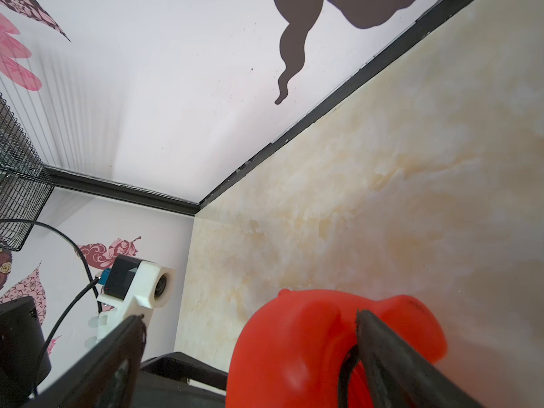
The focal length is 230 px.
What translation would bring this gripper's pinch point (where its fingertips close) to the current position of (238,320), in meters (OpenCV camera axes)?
(-0.038, 0.099, 0.217)

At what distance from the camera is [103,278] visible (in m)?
0.19

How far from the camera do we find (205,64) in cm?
26.3

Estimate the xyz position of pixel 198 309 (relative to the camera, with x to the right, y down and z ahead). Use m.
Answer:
(-0.151, 0.197, 0.451)

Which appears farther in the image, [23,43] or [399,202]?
[23,43]

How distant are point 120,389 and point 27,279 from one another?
59.5 cm

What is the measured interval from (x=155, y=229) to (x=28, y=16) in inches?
18.58

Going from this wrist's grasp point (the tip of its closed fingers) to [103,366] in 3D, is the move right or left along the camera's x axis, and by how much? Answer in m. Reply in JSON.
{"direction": "left", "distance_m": 0.043}

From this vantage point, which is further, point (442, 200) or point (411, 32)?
point (411, 32)

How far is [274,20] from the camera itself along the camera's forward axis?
0.721 ft

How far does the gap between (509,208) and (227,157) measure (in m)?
0.38

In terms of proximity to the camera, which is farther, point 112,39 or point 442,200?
point 112,39

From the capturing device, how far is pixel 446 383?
0.228 ft

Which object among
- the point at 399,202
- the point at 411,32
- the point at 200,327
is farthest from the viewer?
the point at 200,327

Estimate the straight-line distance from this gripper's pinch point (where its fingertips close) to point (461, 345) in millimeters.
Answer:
112

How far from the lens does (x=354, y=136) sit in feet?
0.71

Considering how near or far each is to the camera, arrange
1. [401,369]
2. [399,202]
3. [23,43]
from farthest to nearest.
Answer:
[23,43], [399,202], [401,369]

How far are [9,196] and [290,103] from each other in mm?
598

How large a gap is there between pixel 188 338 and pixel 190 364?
1.060 feet

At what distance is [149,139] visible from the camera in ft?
1.28

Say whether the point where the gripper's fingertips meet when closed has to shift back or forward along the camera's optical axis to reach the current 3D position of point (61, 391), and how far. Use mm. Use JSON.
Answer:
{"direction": "back", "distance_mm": 41}

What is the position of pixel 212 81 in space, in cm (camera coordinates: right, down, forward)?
(-7.8, -14.7, 28.4)

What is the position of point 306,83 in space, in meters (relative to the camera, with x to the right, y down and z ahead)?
(0.039, -0.135, 0.274)

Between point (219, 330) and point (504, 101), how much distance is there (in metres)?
0.38

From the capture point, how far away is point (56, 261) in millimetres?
470

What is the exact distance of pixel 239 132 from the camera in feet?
1.21

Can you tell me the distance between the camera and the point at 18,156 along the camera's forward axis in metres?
0.40
